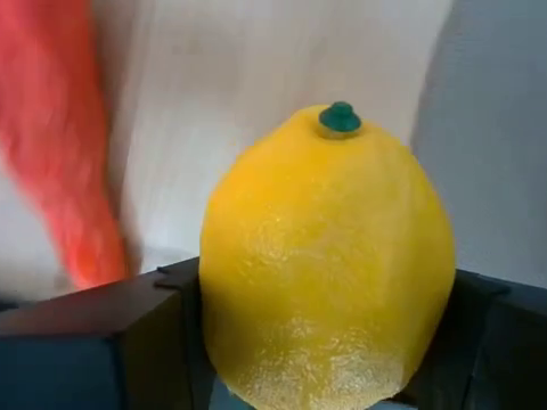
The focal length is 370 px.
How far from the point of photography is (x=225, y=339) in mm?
75

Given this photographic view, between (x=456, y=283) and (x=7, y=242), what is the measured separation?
0.165 metres

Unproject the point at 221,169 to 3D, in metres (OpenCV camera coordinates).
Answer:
(-0.018, -0.012, 0.128)

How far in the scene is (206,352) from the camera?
0.079 meters

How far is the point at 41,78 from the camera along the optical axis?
0.089 metres

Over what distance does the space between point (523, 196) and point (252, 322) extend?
0.113 meters

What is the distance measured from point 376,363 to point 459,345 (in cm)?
1.7

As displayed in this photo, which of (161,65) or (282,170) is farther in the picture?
(161,65)

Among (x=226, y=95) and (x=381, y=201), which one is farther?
(x=226, y=95)

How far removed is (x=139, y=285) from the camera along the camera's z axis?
6.7cm

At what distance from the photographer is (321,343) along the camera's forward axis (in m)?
0.068

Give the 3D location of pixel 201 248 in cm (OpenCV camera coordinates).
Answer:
(-1.5, 0.9, 7.7)

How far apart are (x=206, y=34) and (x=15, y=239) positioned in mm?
116

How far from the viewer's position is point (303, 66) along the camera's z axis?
4.21 inches

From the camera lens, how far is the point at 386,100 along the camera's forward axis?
0.112 m

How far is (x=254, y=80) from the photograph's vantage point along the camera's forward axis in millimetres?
110

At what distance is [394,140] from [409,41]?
45 mm

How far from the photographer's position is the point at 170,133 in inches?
4.75

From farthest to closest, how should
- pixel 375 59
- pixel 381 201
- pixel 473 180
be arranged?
1. pixel 473 180
2. pixel 375 59
3. pixel 381 201

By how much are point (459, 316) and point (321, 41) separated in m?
0.078

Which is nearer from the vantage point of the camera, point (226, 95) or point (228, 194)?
point (228, 194)

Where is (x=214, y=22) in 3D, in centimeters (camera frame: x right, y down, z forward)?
(-1.6, -5.0, 10.1)

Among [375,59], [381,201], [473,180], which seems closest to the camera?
[381,201]
